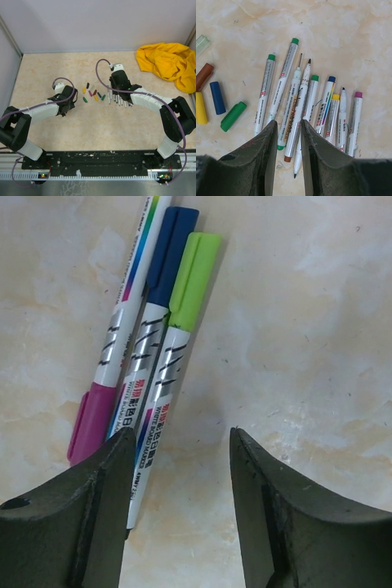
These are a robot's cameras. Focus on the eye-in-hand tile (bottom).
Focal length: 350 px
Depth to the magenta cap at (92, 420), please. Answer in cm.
14.6 cm from the camera.
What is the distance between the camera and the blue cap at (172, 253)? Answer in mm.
141 mm, roughly.
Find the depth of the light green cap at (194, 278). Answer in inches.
About 5.6 in from the camera.
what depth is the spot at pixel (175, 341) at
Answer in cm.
14.7 cm, roughly.
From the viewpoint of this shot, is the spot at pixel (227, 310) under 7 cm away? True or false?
false
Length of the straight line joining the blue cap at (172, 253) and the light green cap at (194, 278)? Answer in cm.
Just about 1.3 cm.
